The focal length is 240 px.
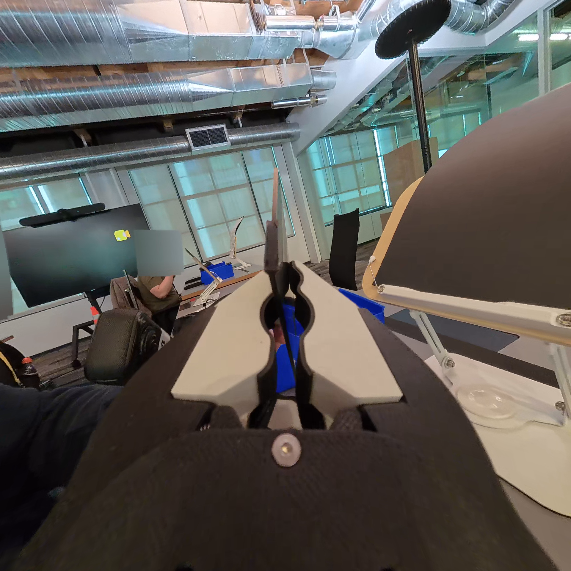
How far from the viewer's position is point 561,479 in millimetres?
228

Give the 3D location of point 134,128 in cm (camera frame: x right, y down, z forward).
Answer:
(-259.2, -269.4, 410.7)

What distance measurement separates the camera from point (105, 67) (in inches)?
115.62

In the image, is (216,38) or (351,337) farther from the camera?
(216,38)

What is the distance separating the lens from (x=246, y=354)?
7.5 cm

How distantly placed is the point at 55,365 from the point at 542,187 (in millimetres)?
4874

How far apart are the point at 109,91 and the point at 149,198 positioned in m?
2.33

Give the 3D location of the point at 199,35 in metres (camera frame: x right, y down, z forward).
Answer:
(-0.782, -2.280, 2.183)

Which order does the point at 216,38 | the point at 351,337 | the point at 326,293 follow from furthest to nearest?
the point at 216,38, the point at 326,293, the point at 351,337

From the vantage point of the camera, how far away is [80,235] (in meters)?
3.15

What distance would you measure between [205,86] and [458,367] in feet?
12.19

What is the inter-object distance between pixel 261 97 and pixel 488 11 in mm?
2559

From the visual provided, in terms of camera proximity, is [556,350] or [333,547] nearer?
[333,547]

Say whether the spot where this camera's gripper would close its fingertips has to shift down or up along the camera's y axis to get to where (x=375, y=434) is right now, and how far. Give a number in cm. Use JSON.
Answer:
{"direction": "down", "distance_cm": 4.8}

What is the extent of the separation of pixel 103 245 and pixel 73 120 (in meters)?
1.42

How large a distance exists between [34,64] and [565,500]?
3567 millimetres

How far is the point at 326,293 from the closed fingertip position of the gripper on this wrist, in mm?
56

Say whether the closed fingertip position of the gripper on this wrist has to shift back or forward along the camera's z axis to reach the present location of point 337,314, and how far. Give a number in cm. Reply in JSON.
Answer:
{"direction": "back", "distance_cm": 6.1}

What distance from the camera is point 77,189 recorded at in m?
4.25

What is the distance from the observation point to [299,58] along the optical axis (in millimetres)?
3341

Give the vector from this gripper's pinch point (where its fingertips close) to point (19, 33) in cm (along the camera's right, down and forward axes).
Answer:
(-196.7, -184.8, 162.0)

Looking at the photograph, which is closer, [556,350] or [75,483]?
[75,483]

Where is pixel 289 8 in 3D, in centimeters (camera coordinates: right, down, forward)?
(4.1, -280.2, 242.3)

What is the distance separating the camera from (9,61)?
1911 millimetres

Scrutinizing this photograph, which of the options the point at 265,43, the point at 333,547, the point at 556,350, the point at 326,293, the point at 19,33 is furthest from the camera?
the point at 265,43

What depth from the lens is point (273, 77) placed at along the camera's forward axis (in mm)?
3153

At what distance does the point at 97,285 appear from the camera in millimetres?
3263
